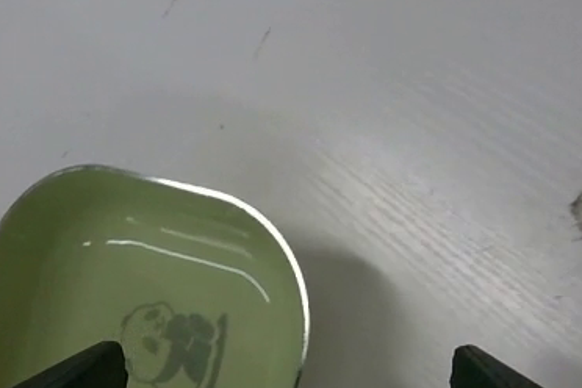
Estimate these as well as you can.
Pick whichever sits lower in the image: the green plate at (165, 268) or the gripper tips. the gripper tips
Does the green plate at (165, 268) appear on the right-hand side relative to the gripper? no
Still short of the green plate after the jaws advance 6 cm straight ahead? yes
